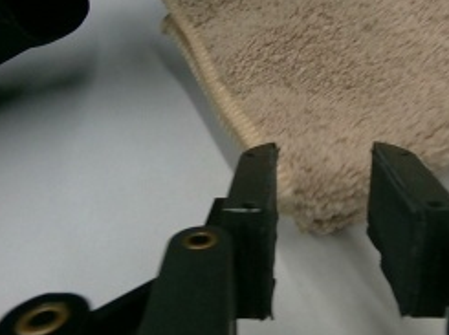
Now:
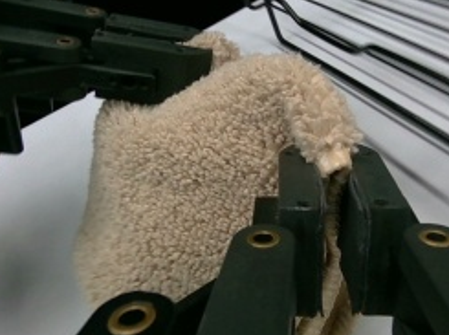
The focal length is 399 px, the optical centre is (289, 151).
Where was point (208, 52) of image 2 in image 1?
moved
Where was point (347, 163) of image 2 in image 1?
moved
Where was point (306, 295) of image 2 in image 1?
on the gripper
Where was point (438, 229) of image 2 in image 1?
on the gripper
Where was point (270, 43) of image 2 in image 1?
out of view
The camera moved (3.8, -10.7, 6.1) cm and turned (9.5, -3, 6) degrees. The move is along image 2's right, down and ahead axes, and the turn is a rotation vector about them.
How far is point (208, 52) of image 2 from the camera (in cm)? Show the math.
In image 1: it moved, so can't triangulate
Depth ~ 15.0 cm
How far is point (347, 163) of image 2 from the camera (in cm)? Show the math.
In image 1: it moved, so can't triangulate
Depth ~ 9.5 cm
